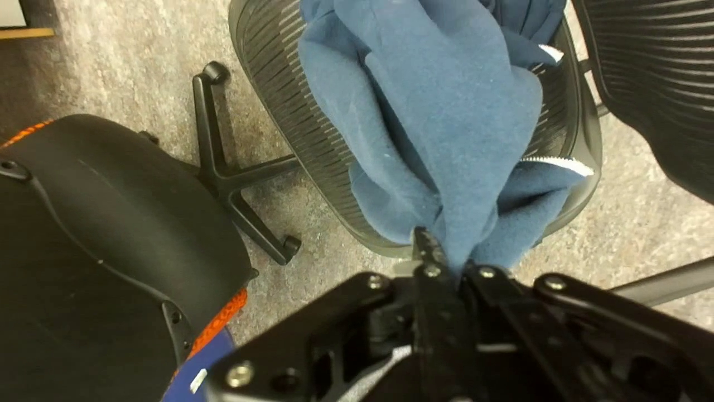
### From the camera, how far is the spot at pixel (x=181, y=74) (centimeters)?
117.0 cm or so.

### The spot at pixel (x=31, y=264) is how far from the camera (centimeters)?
The camera is 51.3 cm from the spot at pixel (x=31, y=264).

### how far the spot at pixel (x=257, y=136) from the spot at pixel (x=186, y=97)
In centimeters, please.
Around 23.8 cm.

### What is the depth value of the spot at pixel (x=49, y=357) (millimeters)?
That's 467 mm.

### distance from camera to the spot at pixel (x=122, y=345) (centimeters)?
Its depth is about 55.2 cm.

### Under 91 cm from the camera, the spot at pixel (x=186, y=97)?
No.

